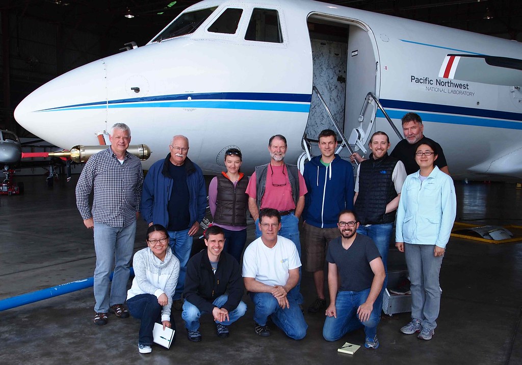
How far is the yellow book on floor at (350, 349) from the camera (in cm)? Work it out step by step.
Endpoints: (337, 351), (360, 345)
Real size ≈ 19.8 cm
Size in the image = √((360 - 337)² + (351 - 345)²) = 24 px
Focal length ≈ 470 px
Depth = focal length × real size / size in the image = 470 × 19.8 / 24 = 387.8 cm
